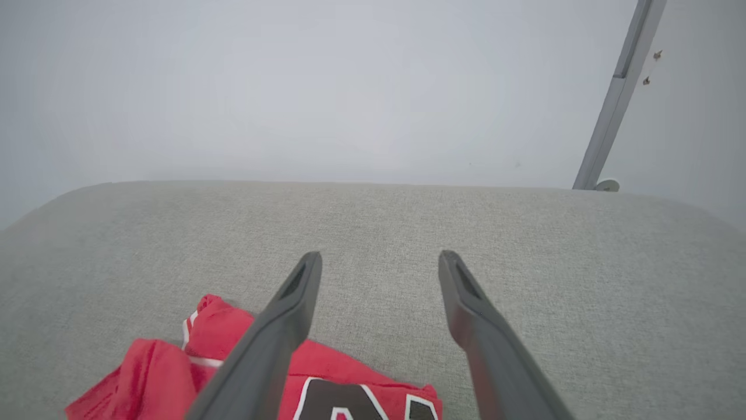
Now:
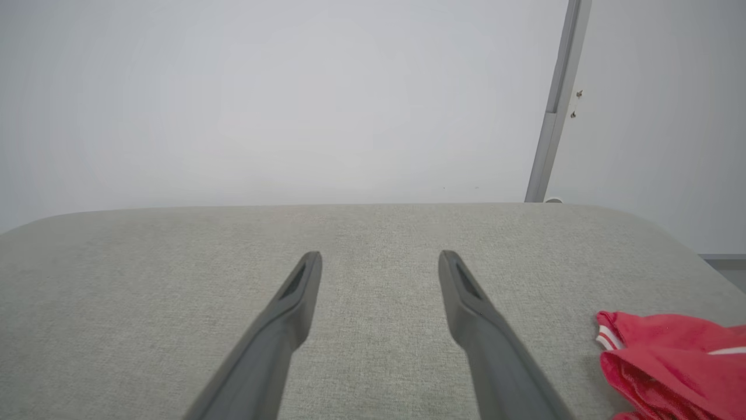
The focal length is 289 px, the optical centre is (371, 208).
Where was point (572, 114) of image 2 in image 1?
[645, 80]
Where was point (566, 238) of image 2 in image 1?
[622, 245]
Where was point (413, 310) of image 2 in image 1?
[427, 328]
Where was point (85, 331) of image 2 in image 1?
[101, 321]
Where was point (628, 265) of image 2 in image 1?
[695, 286]
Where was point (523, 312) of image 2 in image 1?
[557, 344]
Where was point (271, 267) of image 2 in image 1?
[280, 262]
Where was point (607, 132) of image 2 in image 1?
[687, 104]
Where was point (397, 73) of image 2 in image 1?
[431, 30]
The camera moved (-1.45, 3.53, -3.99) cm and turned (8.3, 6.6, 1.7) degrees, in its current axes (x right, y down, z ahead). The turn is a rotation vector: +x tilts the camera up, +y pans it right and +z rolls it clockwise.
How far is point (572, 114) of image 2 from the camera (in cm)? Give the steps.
Same point in image 1: (645, 80)
Lens distortion: too large to triangulate
Estimated depth ≈ 51.6 cm
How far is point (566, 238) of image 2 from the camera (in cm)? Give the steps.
Same point in image 1: (622, 245)
Lens distortion: small
Without the rotation = (622, 245) rotated by (-8.3, -6.6, -1.7) degrees = (576, 277)
Parallax in y = 277 − 238 = 39 px
Pixels from centre = 277 − 208 = 69 px
Depth = (focal length × move down − pixels from centre × move ahead) ÷ parallax = (289 × 3.53 − 69 × (-3.99)) ÷ 39 = (1020.17 − (-275.31)) ÷ 39 = 1295.48 ÷ 39 = 33.2 cm
